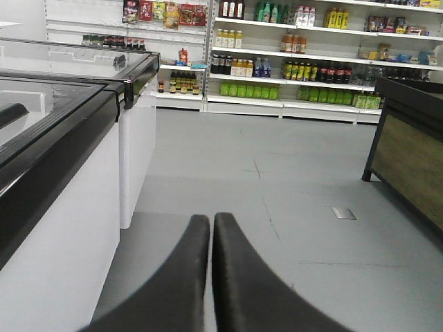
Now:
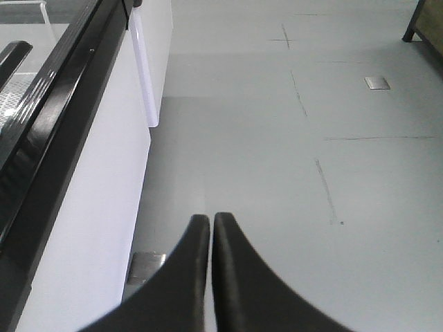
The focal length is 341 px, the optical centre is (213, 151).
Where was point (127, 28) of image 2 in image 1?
[116, 121]
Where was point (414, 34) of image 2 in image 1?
[372, 174]
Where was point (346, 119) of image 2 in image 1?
[317, 244]
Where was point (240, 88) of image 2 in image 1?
[214, 208]
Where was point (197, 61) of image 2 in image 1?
[174, 182]
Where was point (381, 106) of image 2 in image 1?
[349, 234]
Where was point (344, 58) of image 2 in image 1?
[311, 190]
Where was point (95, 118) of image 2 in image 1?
[73, 181]
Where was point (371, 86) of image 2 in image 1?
[338, 216]
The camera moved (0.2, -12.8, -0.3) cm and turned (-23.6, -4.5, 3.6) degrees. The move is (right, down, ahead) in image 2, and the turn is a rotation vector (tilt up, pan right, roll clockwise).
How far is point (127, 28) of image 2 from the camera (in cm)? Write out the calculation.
In image 1: (116, 121)
Lens distortion: small
With the camera's turn undone = (116, 121) rotated by (23.6, 4.5, -3.6) degrees = (128, -26)
Shift in y = -26 − 28 = -54 px
Pixels from centre = -26 − 151 = -177 px
Depth = (focal length × move down − pixels from centre × move ahead) ÷ shift = (341 × (-12.8) − (-177) × (-0.3)) ÷ (-54) = (-4364.8 − 53.1) ÷ (-54) = -4417.9 ÷ (-54) = 81.8 cm
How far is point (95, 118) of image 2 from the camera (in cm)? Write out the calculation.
In image 1: (73, 181)
Lens distortion: small
With the camera's turn undone = (73, 181) rotated by (23.6, 4.5, -3.6) degrees = (96, 46)
Shift in y = 46 − 118 = -72 px
Pixels from centre = 46 − 151 = -105 px
Depth = (focal length × move down − pixels from centre × move ahead) ÷ shift = (341 × (-12.8) − (-105) × (-0.3)) ÷ (-72) = (-4364.8 − 31.5) ÷ (-72) = -4396.3 ÷ (-72) = 61.1 cm
